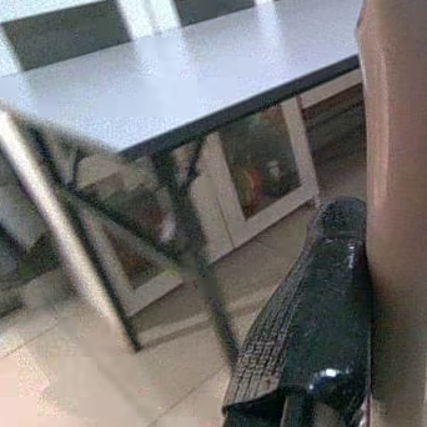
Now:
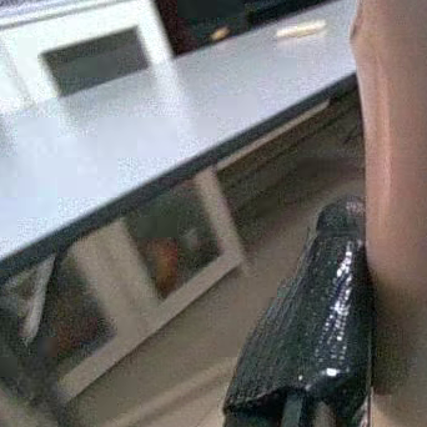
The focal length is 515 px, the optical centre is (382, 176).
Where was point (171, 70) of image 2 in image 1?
[272, 11]
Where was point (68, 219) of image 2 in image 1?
[213, 110]
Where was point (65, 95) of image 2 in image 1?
[186, 25]
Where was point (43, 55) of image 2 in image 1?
out of view
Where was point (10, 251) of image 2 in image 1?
[174, 128]
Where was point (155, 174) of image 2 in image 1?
[278, 84]
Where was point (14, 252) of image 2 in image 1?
[176, 129]
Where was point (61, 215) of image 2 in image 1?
[207, 108]
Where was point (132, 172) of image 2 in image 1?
[259, 82]
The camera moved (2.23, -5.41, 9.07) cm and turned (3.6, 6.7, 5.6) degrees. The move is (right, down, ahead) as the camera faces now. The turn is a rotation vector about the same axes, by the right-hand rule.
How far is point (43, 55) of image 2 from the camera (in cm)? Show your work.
In image 1: out of view, so can't triangulate
Depth by eye ≈ 93.6 cm
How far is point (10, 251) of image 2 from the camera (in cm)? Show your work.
In image 1: (174, 128)
Lens distortion: too large to triangulate
Depth by eye ≈ 41.2 cm
